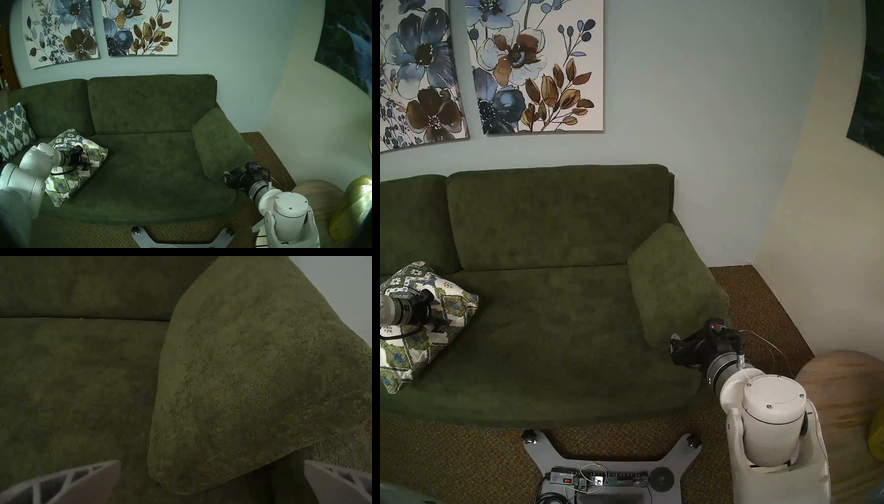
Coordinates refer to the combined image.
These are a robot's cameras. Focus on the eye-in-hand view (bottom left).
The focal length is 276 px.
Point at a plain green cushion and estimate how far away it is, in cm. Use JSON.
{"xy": [255, 367], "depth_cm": 28.0}
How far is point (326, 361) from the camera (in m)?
0.249
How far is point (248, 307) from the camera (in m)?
0.345
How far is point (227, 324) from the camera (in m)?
0.351
